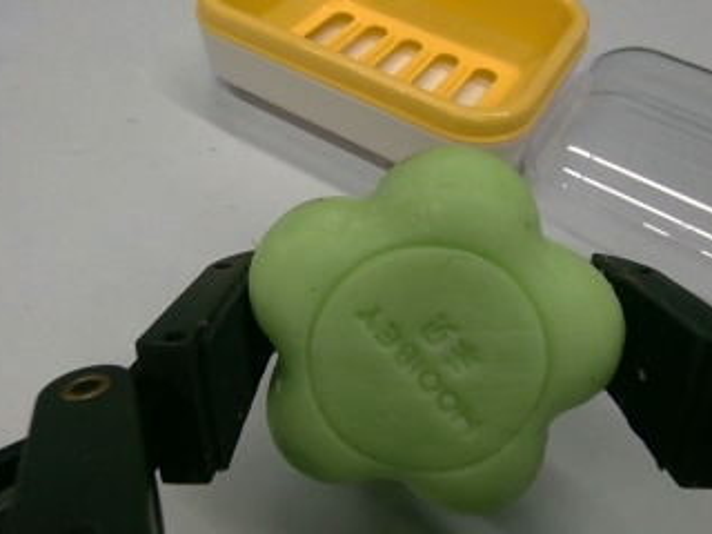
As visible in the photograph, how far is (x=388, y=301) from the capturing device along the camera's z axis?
0.222 ft

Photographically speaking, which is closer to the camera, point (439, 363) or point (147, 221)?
point (439, 363)

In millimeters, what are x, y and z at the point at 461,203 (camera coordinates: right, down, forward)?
(14, -9, 65)

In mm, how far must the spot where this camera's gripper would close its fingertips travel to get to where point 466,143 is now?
57

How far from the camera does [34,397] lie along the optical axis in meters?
0.13

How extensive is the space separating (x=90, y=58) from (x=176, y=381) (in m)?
0.20

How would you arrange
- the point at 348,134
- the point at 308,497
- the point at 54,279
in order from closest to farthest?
the point at 308,497 → the point at 54,279 → the point at 348,134

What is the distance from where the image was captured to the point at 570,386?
68mm

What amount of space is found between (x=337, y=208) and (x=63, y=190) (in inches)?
5.45

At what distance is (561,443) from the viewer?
0.12 meters

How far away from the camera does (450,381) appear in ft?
0.23

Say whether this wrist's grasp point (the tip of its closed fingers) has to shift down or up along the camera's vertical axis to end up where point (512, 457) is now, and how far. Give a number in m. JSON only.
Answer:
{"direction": "down", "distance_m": 0.021}

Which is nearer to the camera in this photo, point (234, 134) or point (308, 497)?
point (308, 497)

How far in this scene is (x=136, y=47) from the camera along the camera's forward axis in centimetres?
21.5

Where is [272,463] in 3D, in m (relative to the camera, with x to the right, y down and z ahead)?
(-0.021, 0.050, 0.123)

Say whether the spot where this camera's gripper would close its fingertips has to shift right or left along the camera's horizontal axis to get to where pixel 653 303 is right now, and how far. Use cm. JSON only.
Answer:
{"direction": "right", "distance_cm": 3.2}

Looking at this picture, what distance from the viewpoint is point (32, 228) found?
161 mm

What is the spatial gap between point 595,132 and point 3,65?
0.24 meters

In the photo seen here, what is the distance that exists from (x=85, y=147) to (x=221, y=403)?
14.8 cm

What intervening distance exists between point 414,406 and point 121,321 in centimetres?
10.5

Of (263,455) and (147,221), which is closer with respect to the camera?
(263,455)

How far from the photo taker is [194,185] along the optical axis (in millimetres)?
171

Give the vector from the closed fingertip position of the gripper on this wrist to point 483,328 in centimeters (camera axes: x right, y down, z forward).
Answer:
(0.2, 0.2, -4.5)

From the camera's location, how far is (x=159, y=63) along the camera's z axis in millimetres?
208

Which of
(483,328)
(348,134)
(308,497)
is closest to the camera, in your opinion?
(483,328)

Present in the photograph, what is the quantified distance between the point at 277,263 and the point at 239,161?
11.7 cm

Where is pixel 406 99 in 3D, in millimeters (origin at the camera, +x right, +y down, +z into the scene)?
(15, -51, 145)
